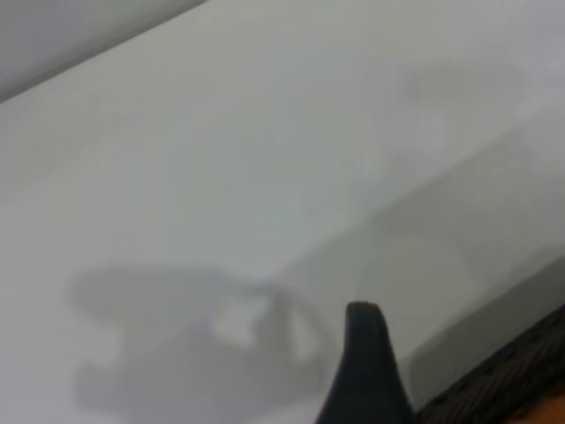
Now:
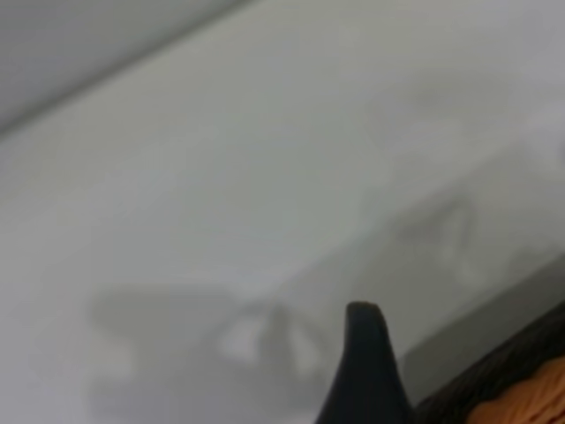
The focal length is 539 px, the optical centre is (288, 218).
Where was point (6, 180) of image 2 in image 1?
out of view
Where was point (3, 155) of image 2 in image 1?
out of view
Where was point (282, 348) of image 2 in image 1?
[281, 334]
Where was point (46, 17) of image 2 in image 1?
out of view
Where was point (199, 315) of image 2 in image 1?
[194, 298]
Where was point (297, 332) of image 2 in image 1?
[296, 318]
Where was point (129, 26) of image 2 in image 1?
out of view
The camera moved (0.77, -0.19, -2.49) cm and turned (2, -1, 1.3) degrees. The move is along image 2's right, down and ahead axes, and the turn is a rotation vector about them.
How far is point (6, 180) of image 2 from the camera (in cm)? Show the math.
Match in image 1: out of view, so can't triangulate
Depth by eye ≈ 38.3 cm
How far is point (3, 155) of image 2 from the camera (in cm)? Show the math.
Match in image 1: out of view, so can't triangulate
Depth by eye ≈ 38.6 cm
